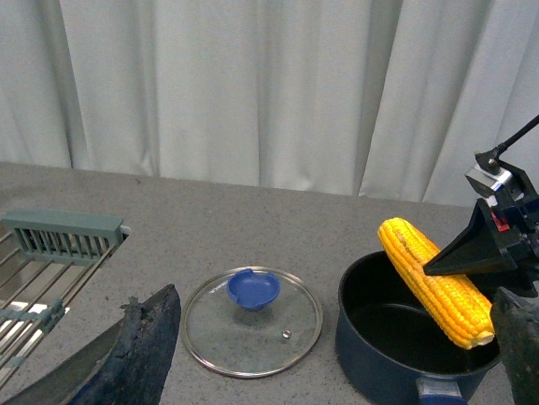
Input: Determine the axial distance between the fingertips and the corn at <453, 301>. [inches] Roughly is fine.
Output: 6 in in the pointing direction.
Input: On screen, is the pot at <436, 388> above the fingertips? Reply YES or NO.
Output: NO.
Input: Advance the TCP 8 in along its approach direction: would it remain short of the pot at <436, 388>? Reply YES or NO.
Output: NO.
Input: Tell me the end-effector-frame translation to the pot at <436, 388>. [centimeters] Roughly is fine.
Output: It's 11 cm to the right, 20 cm down and 12 cm forward.
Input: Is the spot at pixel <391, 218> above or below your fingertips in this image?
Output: In the image, the spot at pixel <391, 218> is above the fingertips.
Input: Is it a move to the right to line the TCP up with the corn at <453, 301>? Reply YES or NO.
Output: YES.
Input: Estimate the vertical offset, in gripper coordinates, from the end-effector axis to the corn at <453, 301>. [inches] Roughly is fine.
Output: Go 5 in down.
